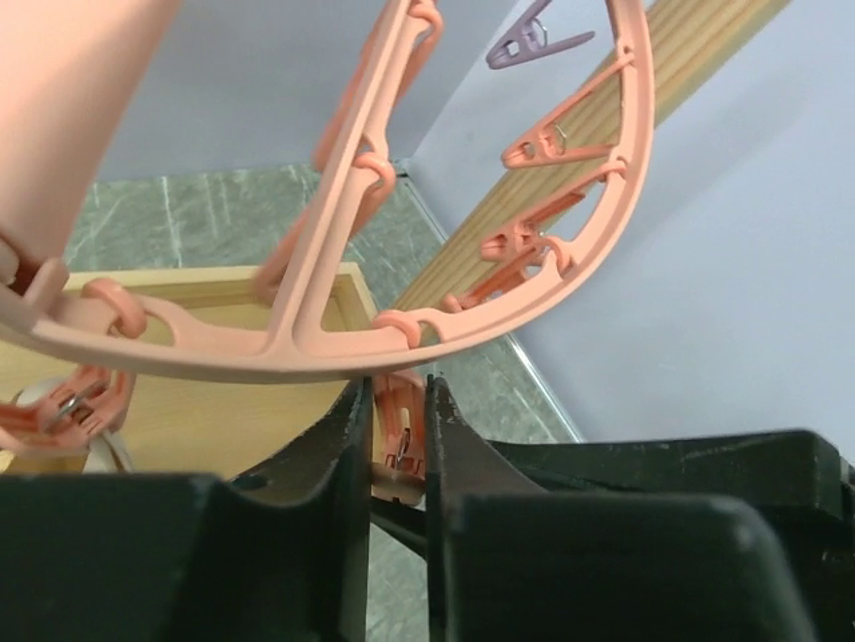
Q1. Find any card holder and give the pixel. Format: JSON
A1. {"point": null}

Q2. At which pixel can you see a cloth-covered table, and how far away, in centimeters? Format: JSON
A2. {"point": null, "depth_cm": null}

